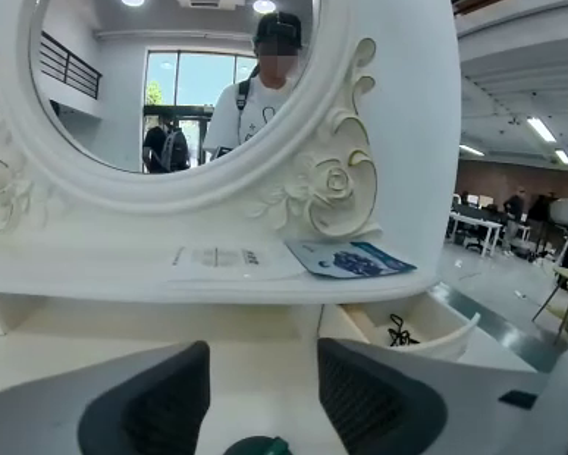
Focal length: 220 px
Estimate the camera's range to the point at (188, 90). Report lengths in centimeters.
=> ~339.2 centimetres
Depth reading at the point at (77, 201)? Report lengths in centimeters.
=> ~21.4 centimetres
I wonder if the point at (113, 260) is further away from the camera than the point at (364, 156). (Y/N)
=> N
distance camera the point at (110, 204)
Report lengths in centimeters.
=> ~22.7 centimetres
